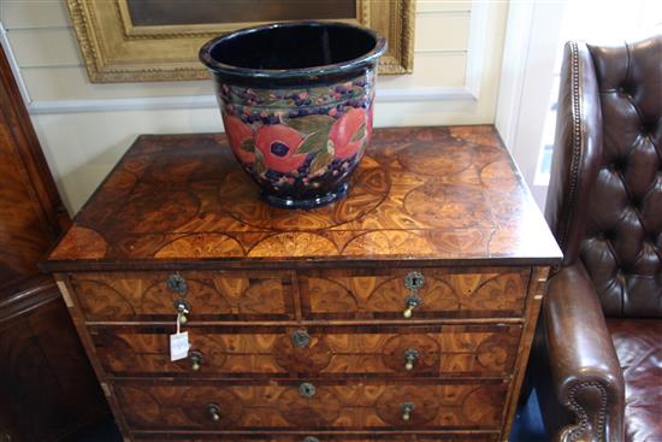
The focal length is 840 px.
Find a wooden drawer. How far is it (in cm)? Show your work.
Position in the image: (311, 349)
Endpoints: (98, 349), (516, 349)
Span in pixels = 516 - 98 = 418 px
Actual span: about 83.9 cm
Distance from the camera = focal length * actual span / span in pixels = 840 * 83.9 / 418 = 168.6 cm
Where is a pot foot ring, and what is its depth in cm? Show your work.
Position in the image: (306, 201)
Endpoints: (262, 199), (346, 195)
Span in pixels = sqrt((346 - 262)^2 + (199 - 195)^2) = 84 px
Actual span: about 16.7 cm
Distance from the camera = focal length * actual span / span in pixels = 840 * 16.7 / 84 = 167.0 cm
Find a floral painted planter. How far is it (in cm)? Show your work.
Position in the image: (296, 106)
Endpoints: (287, 24), (311, 205)
Span in pixels = sqrt((311 - 287)^2 + (205 - 24)^2) = 183 px
Actual span: about 34.1 cm
Distance from the camera = focal length * actual span / span in pixels = 840 * 34.1 / 183 = 156.5 cm
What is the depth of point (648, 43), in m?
1.69
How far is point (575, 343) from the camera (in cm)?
157.4
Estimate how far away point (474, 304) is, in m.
1.59
